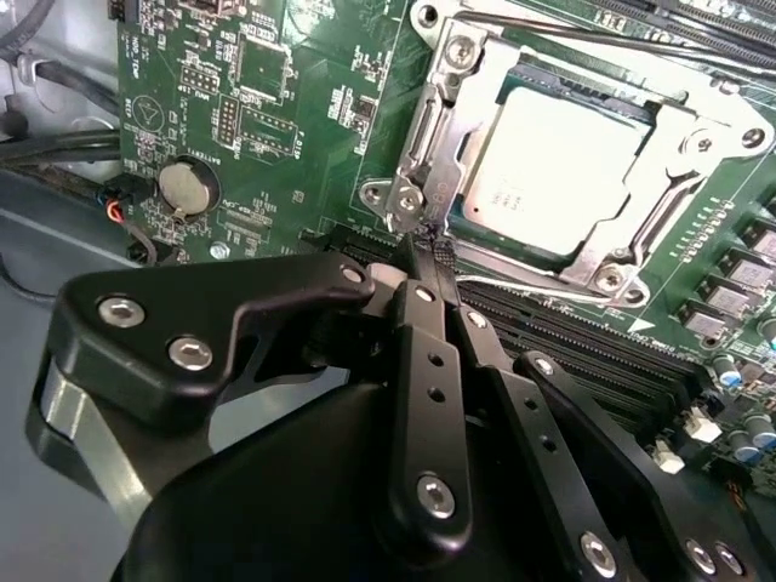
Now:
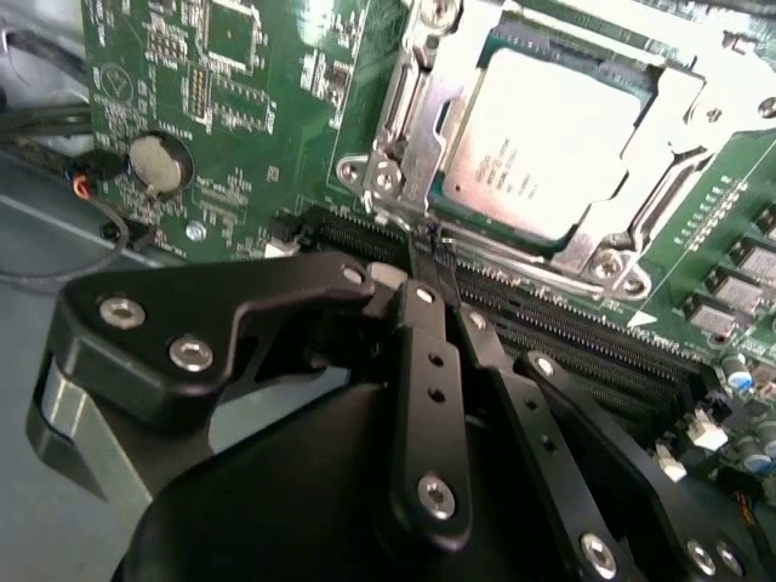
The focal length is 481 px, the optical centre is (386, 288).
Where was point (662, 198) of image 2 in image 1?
[660, 217]
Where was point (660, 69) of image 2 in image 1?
[657, 105]
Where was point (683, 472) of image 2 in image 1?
[681, 464]
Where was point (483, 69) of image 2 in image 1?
[501, 104]
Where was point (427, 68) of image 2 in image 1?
[450, 103]
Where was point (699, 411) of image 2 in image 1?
[694, 408]
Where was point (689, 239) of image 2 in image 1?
[683, 252]
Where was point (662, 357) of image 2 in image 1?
[659, 358]
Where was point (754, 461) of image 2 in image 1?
[744, 452]
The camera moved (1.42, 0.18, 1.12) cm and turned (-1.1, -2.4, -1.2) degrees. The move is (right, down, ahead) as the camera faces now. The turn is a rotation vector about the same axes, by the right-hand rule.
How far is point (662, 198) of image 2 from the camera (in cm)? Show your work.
Match in image 1: (660, 217)
Lens distortion: small
Corrected for the turn = (660, 217) rotated by (1.1, 2.4, 1.2) degrees = (690, 212)
Parallax in x = 690 − 662 = 28 px
Pixels from centre = 690 − 386 = 304 px
Depth = (focal length × move right − pixels from centre × move ahead) ÷ parallax = (481 × 1.42 − 304 × 1.12) ÷ 28 = (683.02 − 340.48) ÷ 28 = 342.54 ÷ 28 = 12.2 cm
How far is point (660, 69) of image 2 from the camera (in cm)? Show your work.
Match in image 1: (657, 105)
Lens distortion: small
Corrected for the turn = (657, 105) rotated by (1.1, 2.4, 1.2) degrees = (690, 96)
Parallax in x = 690 − 660 = 30 px
Pixels from centre = 690 − 386 = 304 px
Depth = (focal length × move right − pixels from centre × move ahead) ÷ parallax = (481 × 1.42 − 304 × 1.12) ÷ 30 = (683.02 − 340.48) ÷ 30 = 342.54 ÷ 30 = 11.4 cm
